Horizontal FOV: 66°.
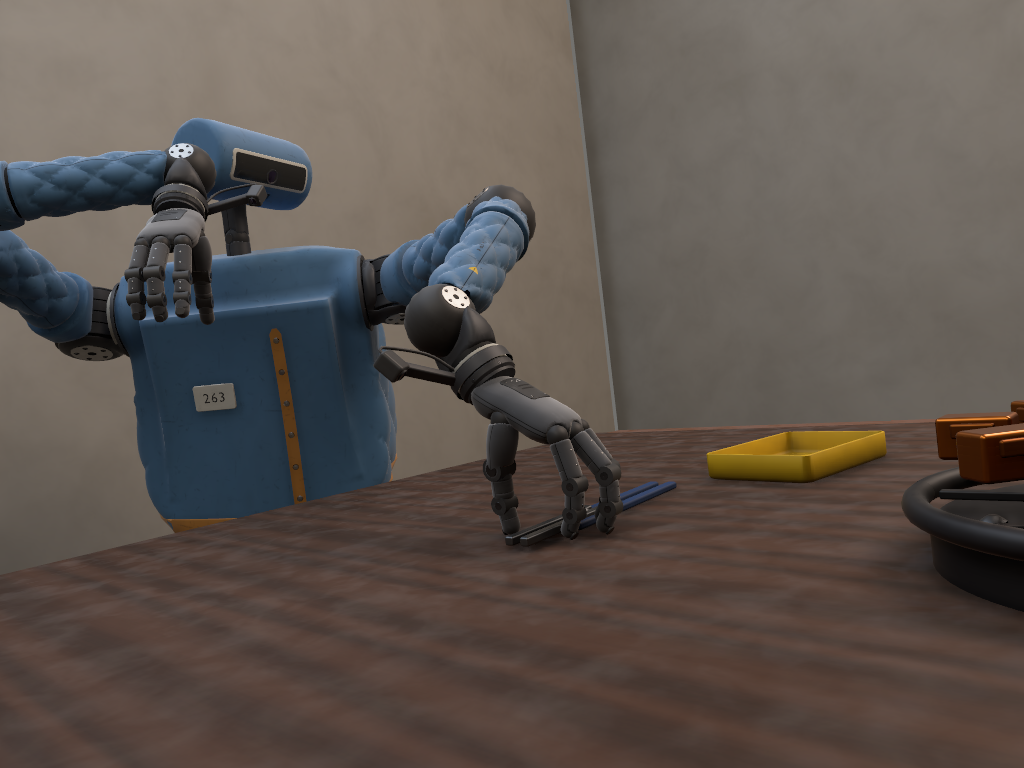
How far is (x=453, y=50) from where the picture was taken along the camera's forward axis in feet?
8.355

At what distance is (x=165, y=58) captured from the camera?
1842 millimetres

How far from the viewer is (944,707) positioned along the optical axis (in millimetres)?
318

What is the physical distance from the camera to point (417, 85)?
2421mm

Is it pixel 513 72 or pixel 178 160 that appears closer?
pixel 178 160

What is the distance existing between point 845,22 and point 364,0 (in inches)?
58.32

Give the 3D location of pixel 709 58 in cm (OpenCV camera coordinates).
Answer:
(69.6, -114.7, 277.6)

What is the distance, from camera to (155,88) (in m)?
1.819

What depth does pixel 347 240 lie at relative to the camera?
2.187 m

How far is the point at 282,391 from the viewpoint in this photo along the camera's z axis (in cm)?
123.5

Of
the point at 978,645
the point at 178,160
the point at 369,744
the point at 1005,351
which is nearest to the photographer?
the point at 369,744

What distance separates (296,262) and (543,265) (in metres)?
1.643

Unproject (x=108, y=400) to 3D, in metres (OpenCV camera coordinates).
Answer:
(-0.869, 0.036, 1.697)

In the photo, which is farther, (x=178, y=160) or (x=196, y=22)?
(x=196, y=22)

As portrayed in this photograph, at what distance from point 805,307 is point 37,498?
2254 millimetres

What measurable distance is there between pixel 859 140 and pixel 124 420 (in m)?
2.239

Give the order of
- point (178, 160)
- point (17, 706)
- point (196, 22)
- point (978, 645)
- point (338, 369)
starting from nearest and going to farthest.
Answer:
1. point (978, 645)
2. point (17, 706)
3. point (178, 160)
4. point (338, 369)
5. point (196, 22)

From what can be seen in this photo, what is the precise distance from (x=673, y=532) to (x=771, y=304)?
2.213 m

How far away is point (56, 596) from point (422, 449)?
1.640 metres

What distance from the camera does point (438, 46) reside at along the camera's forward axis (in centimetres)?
249.8

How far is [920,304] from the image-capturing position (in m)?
2.397

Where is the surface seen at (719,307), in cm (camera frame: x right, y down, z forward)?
(74.9, -27.6, 284.2)

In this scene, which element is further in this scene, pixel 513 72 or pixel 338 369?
pixel 513 72
